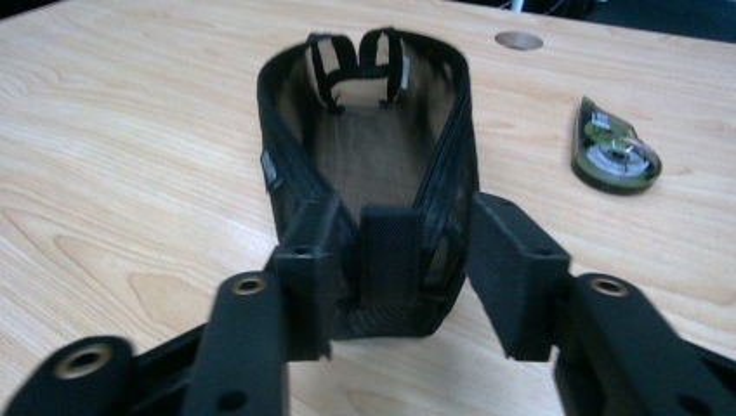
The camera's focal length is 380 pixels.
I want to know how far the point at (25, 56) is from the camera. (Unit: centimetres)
38 cm

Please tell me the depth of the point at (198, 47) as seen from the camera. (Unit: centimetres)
39 cm

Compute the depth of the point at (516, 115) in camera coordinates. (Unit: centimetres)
30 cm

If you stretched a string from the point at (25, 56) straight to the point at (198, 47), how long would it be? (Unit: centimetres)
17 cm

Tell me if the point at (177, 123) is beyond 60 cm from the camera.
no

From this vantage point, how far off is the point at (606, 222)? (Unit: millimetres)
218 mm

